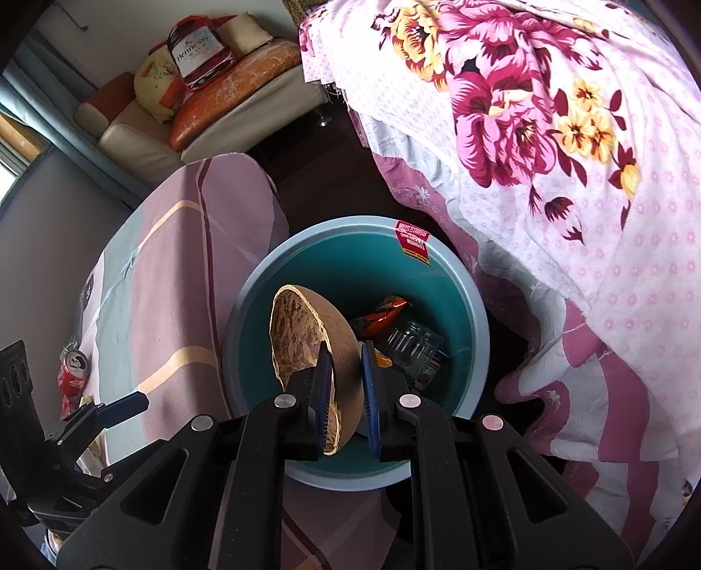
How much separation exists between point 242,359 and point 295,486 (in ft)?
0.45

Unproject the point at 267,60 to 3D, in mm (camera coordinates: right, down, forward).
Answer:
(-305, -858, 741)

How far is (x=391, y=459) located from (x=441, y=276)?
0.18 m

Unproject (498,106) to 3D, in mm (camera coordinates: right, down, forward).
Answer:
(107, -124, 137)

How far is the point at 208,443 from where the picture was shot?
57 mm

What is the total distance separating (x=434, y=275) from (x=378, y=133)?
0.930 feet

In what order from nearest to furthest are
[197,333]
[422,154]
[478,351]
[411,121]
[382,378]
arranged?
[382,378], [478,351], [197,333], [411,121], [422,154]

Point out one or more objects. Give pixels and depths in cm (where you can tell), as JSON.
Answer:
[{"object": "glass jar", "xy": [412, 342]}, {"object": "bin", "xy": [464, 280], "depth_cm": 18.8}, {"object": "red can", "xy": [72, 373]}]

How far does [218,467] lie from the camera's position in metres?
0.06

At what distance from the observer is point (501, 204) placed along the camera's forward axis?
0.640ft

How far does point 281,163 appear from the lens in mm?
1093

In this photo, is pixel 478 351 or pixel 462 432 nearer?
pixel 462 432

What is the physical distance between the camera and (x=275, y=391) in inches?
10.68

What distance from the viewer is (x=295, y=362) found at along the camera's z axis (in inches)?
6.55

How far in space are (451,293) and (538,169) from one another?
0.411ft

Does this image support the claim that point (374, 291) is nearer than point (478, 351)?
No

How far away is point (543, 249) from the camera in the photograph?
0.515 ft

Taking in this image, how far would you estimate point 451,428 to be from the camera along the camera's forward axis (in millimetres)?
69
